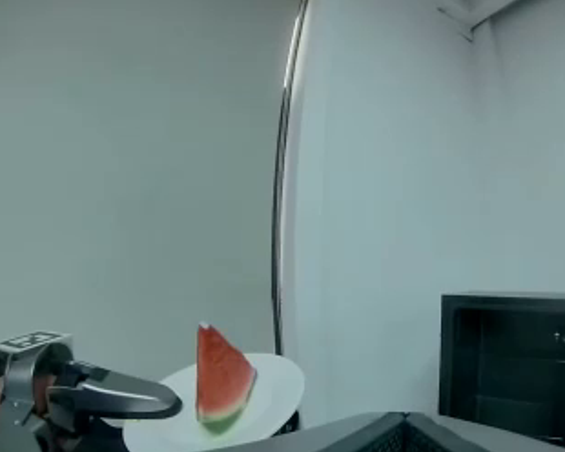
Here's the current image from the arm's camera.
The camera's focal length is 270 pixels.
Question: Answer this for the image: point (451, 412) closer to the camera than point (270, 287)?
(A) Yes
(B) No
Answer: (A)

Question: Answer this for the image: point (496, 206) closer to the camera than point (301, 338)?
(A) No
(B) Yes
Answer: (A)

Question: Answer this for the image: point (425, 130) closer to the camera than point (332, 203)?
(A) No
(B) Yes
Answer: (A)

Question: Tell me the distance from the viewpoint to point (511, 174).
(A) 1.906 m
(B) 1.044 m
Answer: (B)

